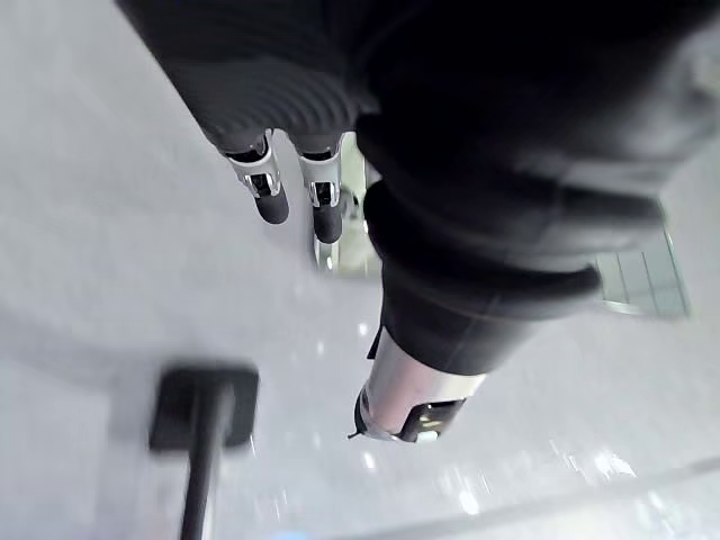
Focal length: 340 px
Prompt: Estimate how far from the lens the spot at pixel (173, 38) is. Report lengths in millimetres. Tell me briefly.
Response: The distance from the camera to the spot at pixel (173, 38) is 64 millimetres.

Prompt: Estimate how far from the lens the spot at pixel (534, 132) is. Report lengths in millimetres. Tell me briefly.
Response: The distance from the camera to the spot at pixel (534, 132) is 43 millimetres.

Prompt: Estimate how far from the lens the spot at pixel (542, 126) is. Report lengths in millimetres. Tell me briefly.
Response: The distance from the camera to the spot at pixel (542, 126) is 42 millimetres.

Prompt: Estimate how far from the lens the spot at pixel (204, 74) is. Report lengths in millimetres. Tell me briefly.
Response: The distance from the camera to the spot at pixel (204, 74) is 72 millimetres.

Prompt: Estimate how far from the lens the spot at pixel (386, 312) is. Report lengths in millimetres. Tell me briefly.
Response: The distance from the camera to the spot at pixel (386, 312) is 80 millimetres.

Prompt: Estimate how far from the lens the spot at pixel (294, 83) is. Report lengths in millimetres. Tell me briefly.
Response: The distance from the camera to the spot at pixel (294, 83) is 71 millimetres.

